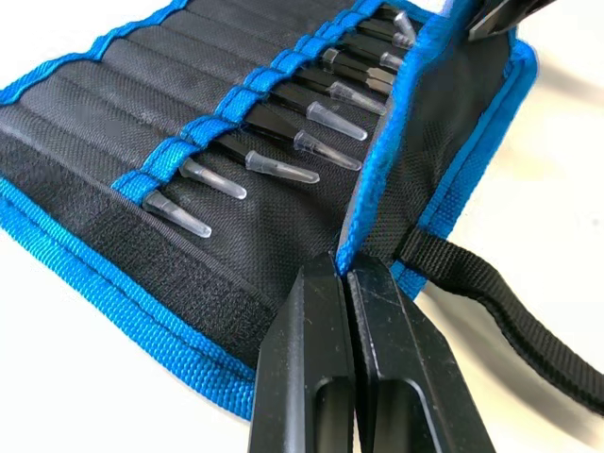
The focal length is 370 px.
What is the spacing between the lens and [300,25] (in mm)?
188

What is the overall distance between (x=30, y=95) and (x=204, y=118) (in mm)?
73

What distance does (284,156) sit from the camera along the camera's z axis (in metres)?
0.14

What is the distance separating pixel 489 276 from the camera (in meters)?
0.11

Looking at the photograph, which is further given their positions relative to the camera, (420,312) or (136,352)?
(136,352)

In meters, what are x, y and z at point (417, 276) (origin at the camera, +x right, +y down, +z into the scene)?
(0.036, 0.017, 0.114)

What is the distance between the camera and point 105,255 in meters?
0.11

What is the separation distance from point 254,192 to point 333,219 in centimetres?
2.8

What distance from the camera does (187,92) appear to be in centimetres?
15.3

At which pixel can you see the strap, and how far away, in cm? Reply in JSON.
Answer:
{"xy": [529, 321], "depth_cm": 10.7}

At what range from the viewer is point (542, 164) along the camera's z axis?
0.16m

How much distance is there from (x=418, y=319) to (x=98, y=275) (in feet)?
0.30

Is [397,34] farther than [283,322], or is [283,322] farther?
[397,34]

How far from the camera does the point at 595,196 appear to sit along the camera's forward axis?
14.8 cm

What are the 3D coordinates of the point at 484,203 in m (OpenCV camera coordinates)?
(0.071, -0.007, 0.143)

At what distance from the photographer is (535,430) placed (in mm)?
100

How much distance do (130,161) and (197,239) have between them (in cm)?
4.1

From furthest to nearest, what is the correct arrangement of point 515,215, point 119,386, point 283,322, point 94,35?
1. point 94,35
2. point 515,215
3. point 119,386
4. point 283,322
